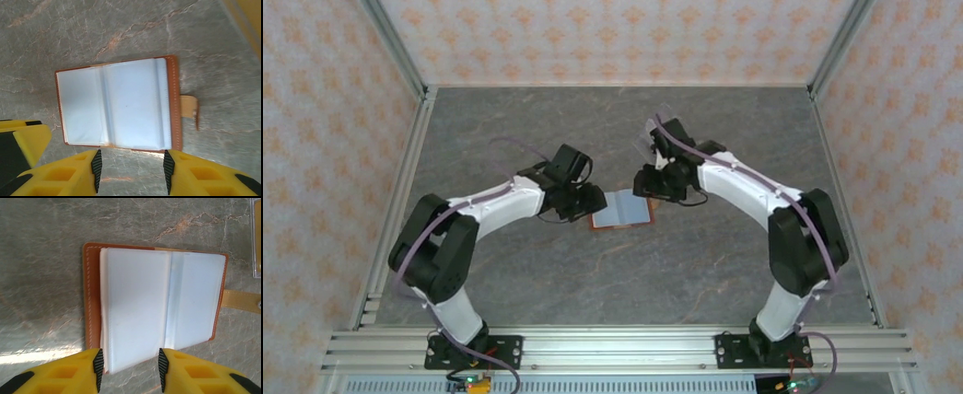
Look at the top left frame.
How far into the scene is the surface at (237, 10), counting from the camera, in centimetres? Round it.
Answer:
Roughly 13 centimetres.
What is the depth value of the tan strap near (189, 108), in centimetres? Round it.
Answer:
The depth is 16 centimetres.
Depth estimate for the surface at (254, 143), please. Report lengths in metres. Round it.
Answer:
Close to 0.14 metres.
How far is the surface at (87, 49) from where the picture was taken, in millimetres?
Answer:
Estimated at 194 millimetres.
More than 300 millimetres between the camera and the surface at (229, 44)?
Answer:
no
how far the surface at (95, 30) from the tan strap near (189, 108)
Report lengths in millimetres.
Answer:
Around 136 millimetres.
